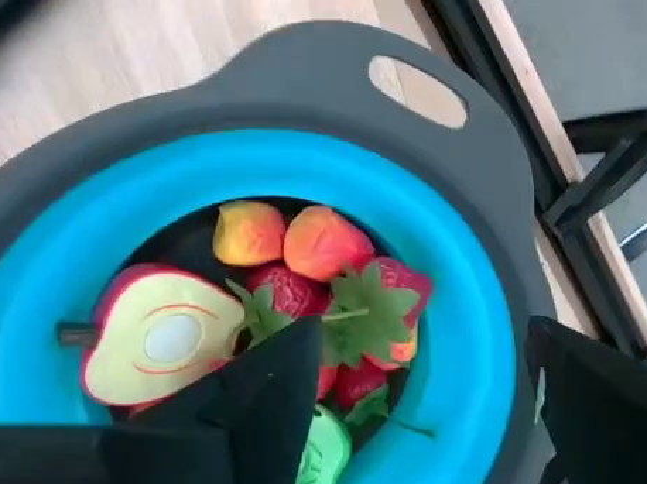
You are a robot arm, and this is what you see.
In the gripper's frame, what is the left/right and up/down move toward the blue bowl seen at [496, 339]?
Correction is 3.4 centimeters to the right and 3.7 centimeters down.
Still short of the blue bowl seen at [496, 339] after the jaws advance 3 centimeters straight ahead?
Yes
